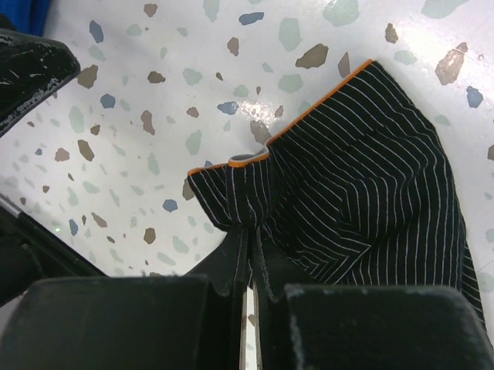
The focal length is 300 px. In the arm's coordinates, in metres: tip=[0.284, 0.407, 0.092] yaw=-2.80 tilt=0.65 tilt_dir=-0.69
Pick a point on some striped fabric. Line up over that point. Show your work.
Striped fabric: at (350, 192)
Spot straight below the gripper: (284, 189)
Gap right in the picture ≈ 0.042 m
Gap up in the picture ≈ 0.003 m
Picture right, in the arm's axes = (cos(yaw), sin(yaw)) = (cos(-2.80), sin(-2.80)) = (-0.942, -0.335)
Picture up, in the arm's axes = (-sin(yaw), cos(yaw)) = (0.335, -0.942)
Move = gap right × picture right + gap up × picture up = 0.042 × (-0.942, -0.335) + 0.003 × (0.335, -0.942) = (-0.039, -0.017) m
Target = tip + move = (0.284, 0.407) + (-0.039, -0.017) = (0.245, 0.390) m
Length of the move = √((-0.039)² + (-0.017)²) = 0.043 m
Lined up before moving (within 0.02 m)? 0.043 ≥ 0.02, so no
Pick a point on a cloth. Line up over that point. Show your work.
Cloth: at (28, 15)
Spot straight below the gripper: (284, 189)
Gap right in the picture ≈ -0.199 m
Gap up in the picture ≈ 0.115 m
Picture right, in the arm's axes = (cos(yaw), sin(yaw)) = (cos(-2.80), sin(-2.80)) = (-0.942, -0.335)
Picture up, in the arm's axes = (-sin(yaw), cos(yaw)) = (0.335, -0.942)
Move = gap right × picture right + gap up × picture up = -0.199 × (-0.942, -0.335) + 0.115 × (0.335, -0.942) = (0.226, -0.042) m
Target = tip + move = (0.284, 0.407) + (0.226, -0.042) = (0.510, 0.365) m
Length of the move = √(0.226² + (-0.042)²) = 0.230 m
Lined up before moving (within 0.02 m)? 0.230 ≥ 0.02, so no
